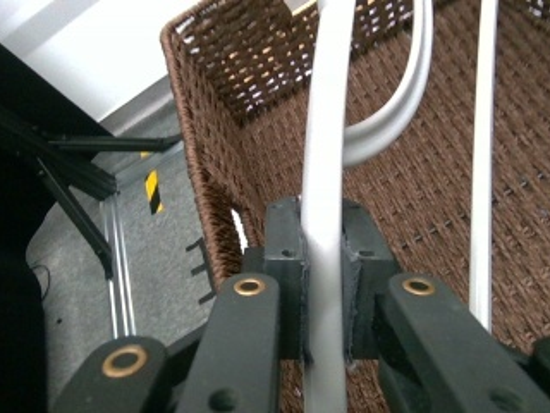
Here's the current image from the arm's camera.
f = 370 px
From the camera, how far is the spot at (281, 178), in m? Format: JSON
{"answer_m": 0.318}
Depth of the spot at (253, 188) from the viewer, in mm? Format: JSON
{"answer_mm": 297}
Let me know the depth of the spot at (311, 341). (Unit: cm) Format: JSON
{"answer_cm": 8.1}
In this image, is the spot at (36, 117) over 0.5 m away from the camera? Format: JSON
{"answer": true}
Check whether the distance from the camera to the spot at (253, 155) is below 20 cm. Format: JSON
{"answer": false}
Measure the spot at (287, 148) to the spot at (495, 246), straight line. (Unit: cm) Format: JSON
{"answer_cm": 17.6}
